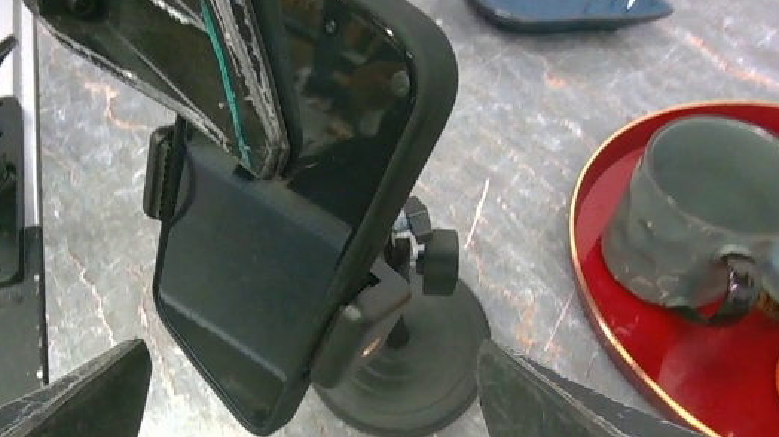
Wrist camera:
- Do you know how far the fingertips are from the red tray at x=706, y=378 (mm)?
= 310
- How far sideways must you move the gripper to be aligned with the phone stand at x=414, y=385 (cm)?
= right 5.8
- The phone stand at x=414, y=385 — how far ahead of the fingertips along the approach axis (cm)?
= 9.0
